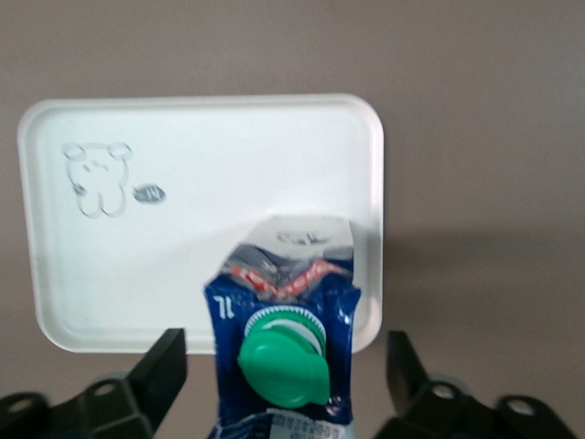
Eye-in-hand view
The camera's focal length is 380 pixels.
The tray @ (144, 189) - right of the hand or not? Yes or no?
No.
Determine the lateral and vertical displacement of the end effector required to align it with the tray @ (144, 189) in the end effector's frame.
Left: 5.4in, up: 2.2in.
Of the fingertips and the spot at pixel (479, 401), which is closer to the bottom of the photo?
The spot at pixel (479, 401).
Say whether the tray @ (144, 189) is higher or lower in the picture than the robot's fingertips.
Higher.
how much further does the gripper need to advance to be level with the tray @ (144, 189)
About 6.8in.
